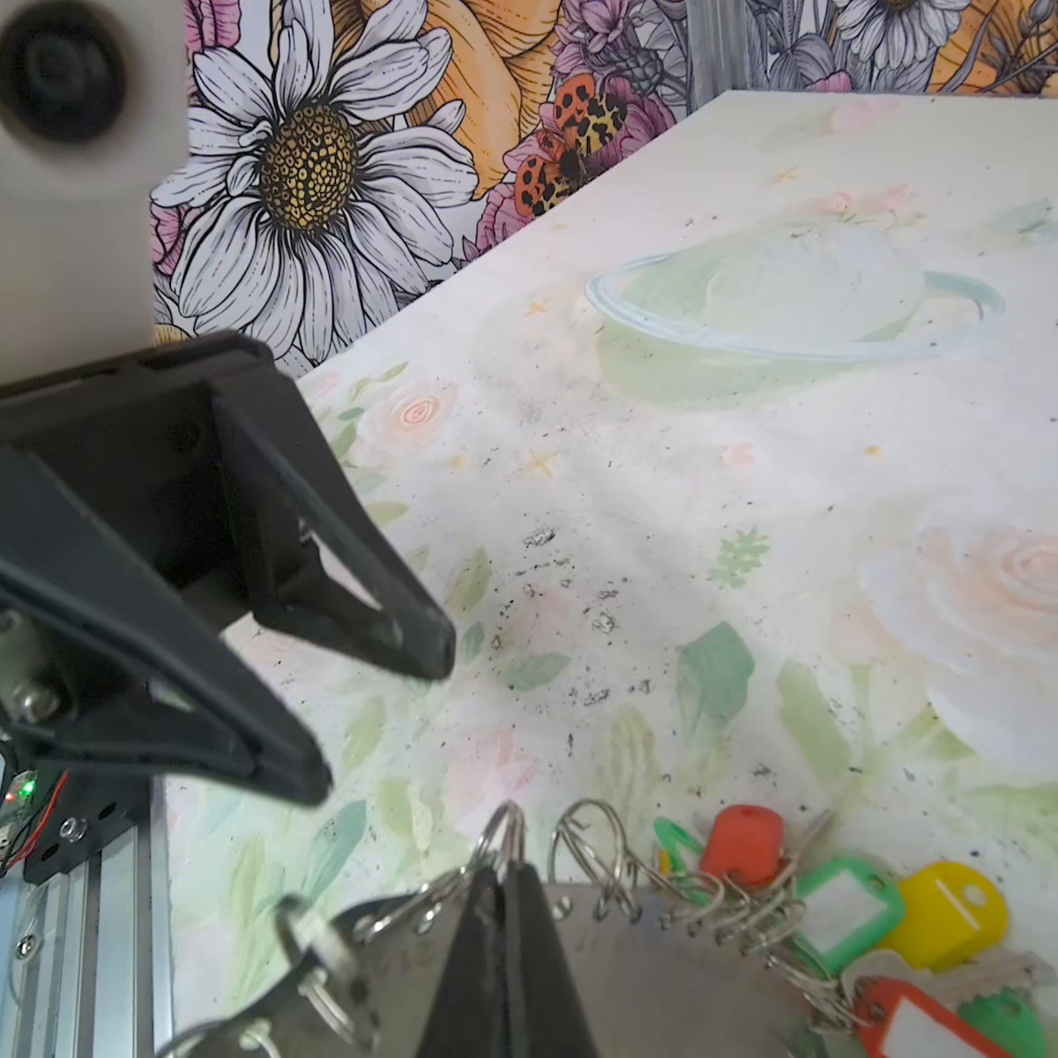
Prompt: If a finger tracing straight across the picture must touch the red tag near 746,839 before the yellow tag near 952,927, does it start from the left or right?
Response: left

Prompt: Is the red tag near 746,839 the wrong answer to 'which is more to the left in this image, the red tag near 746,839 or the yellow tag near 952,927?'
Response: no

